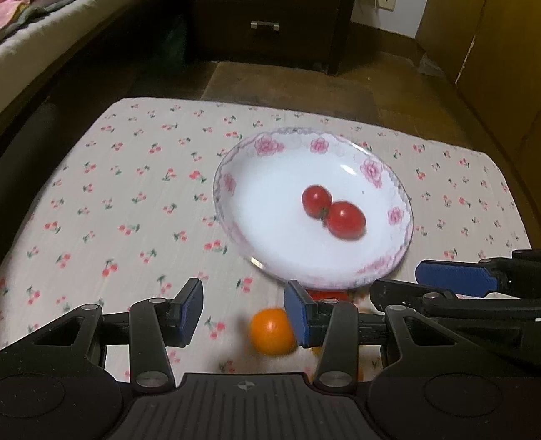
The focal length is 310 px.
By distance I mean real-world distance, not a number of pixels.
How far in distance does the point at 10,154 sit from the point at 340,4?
0.979 meters

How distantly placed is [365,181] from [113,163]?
0.898 feet

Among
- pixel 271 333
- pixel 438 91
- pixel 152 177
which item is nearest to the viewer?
pixel 271 333

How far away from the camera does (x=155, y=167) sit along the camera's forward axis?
1.028 feet

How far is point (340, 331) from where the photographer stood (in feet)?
0.278

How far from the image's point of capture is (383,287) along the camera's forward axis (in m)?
0.163

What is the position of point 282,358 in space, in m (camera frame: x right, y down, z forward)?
(0.011, 0.103, 0.217)

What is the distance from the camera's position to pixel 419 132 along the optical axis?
0.907 m

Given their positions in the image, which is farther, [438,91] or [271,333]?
[438,91]

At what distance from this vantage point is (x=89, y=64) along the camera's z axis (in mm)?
382

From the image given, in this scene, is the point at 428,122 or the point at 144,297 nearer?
the point at 144,297

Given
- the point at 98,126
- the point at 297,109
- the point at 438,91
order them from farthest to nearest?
the point at 438,91 > the point at 297,109 > the point at 98,126

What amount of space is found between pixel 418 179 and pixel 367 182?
3.55 inches

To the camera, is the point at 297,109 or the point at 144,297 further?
the point at 297,109

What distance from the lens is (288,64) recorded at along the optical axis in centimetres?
100.9

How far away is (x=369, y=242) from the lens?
0.919 feet

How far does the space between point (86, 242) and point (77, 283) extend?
41mm

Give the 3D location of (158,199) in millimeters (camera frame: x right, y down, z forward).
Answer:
(-109, -20, 288)

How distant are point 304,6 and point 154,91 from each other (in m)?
0.549

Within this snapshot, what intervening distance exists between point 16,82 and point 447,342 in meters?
0.407

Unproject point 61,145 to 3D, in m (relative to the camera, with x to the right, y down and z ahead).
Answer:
(-0.267, -0.096, 0.328)

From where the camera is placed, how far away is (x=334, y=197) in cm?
31.2

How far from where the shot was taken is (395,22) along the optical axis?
1.166 meters
